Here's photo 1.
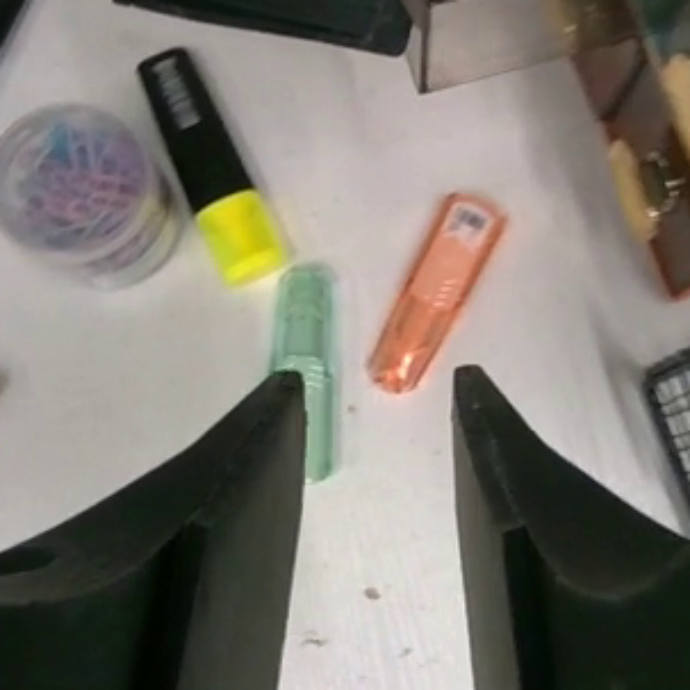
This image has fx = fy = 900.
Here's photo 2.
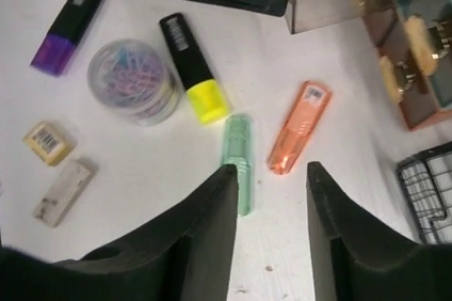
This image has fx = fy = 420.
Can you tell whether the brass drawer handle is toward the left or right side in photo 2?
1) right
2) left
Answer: 1
